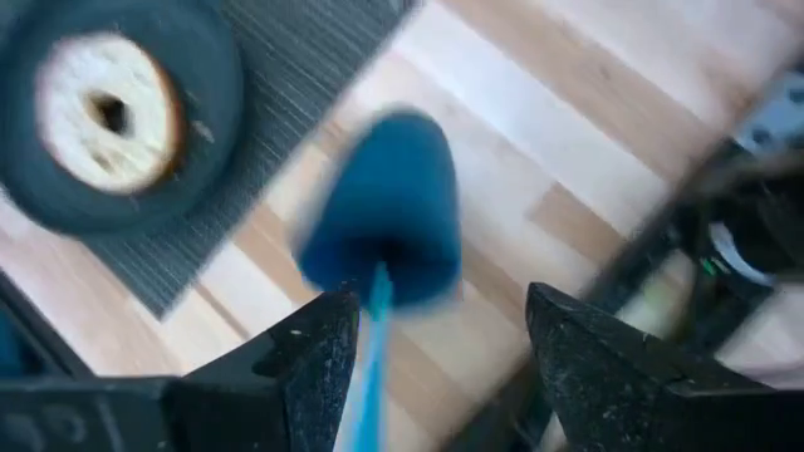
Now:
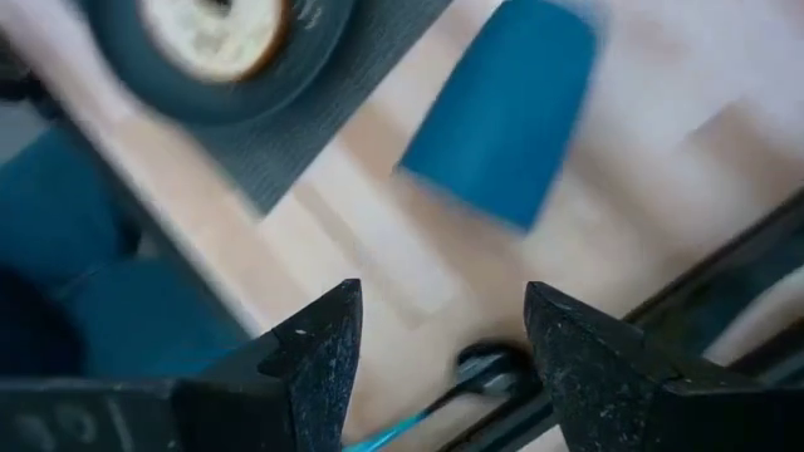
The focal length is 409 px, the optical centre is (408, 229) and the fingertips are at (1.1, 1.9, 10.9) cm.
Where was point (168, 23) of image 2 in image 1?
[71, 143]
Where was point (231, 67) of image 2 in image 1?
[131, 179]
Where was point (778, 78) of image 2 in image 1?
[577, 166]
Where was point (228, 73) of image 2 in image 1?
[127, 184]
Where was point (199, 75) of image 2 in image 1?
[100, 188]
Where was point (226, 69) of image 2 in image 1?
[126, 181]
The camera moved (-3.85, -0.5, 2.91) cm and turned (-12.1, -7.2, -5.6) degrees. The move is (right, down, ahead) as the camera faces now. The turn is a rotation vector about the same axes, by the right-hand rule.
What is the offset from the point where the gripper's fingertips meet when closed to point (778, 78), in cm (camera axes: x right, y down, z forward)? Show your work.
Same point in image 1: (577, 166)
Lens distortion: small
Corrected for the turn = (577, 166) rotated by (12.1, 7.2, 5.6) degrees = (663, 88)
Shift in x = 663 - 778 = -115 px
Pixels from centre = 663 - 408 = 255 px
Depth = (focal length * move right - pixels from centre * move ahead) / shift = (409 * (-3.85) - 255 * 2.91) / (-115) = (-1574.65 - 742.05) / (-115) = -2316.7 / (-115) = 20.1 cm
Right of the camera ≈ 18.4 cm
Down from the camera ≈ -7.5 cm
From the fingertips = (right, down, depth) - fingertips = (18.4, -7.5, 20.1) - (1.1, 1.9, 10.9) = (17.3, -9.4, 9.2) cm
Would closing now pinch that exact spot? no
